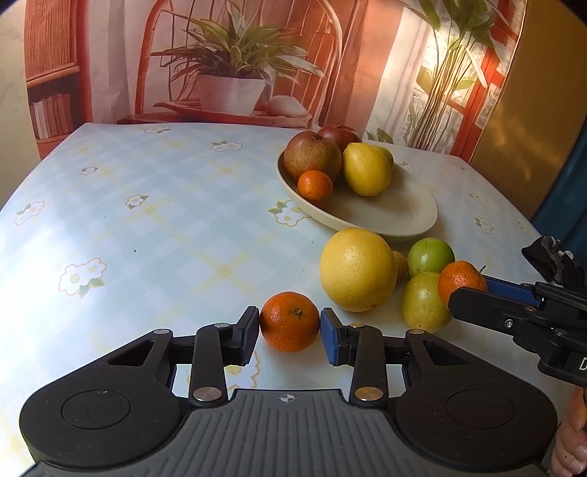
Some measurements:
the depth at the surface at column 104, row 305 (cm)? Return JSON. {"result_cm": 16.4}
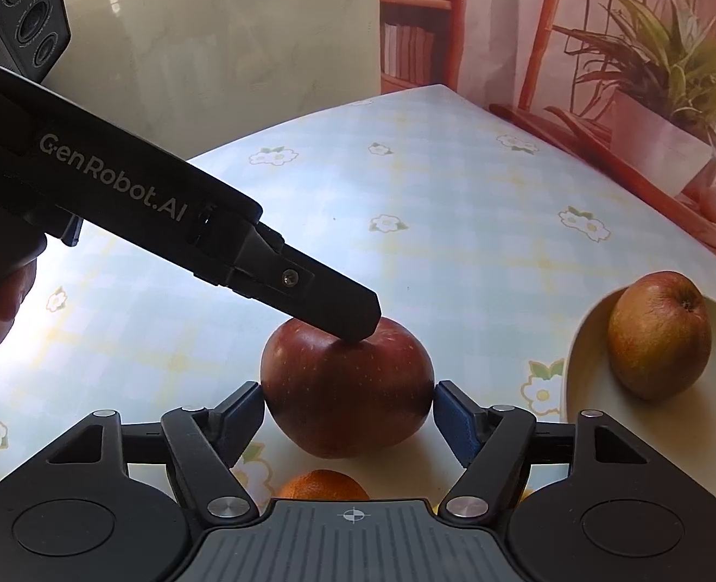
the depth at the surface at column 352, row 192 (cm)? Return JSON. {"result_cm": 31.4}
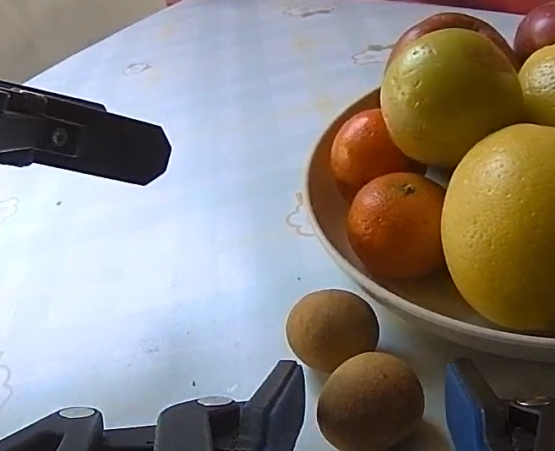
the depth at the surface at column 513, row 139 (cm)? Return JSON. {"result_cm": 16.6}
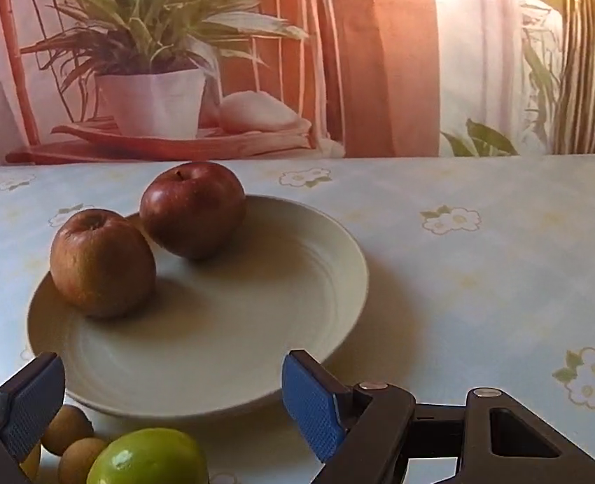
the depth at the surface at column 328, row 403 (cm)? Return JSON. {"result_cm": 10.5}
